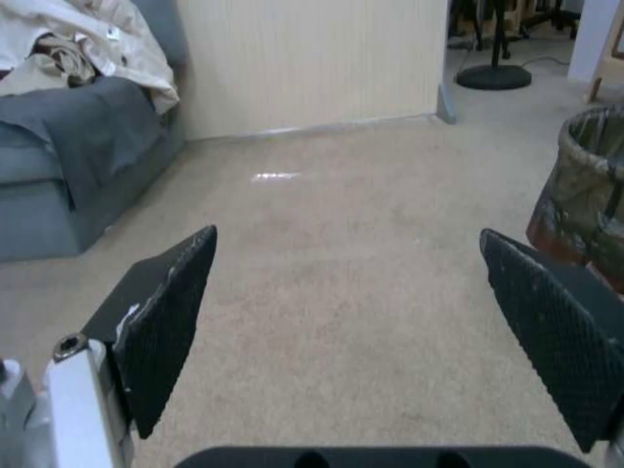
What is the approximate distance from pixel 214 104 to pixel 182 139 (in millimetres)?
189

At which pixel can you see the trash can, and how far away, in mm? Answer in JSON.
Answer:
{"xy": [585, 189], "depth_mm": 403}

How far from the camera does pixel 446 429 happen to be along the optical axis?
0.427 metres

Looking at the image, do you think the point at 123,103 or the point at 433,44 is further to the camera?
the point at 433,44

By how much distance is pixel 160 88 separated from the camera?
1.101 m

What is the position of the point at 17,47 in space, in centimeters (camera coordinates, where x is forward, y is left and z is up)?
(96.0, 89.0, 43.5)

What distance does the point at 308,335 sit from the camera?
22.52 inches

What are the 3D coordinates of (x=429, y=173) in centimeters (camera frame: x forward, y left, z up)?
(104.1, -39.1, 15.7)

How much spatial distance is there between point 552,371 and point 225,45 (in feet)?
4.931

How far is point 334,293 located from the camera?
655mm

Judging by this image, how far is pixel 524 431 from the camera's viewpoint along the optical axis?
41.5cm

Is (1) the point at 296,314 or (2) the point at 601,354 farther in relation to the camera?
(1) the point at 296,314

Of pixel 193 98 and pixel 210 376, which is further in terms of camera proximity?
pixel 193 98

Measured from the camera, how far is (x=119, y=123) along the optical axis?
3.095 feet

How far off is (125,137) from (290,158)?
55.7 cm

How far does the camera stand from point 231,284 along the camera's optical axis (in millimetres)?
699

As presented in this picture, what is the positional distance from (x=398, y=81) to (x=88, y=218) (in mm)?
1254

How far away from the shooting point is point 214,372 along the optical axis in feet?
1.706
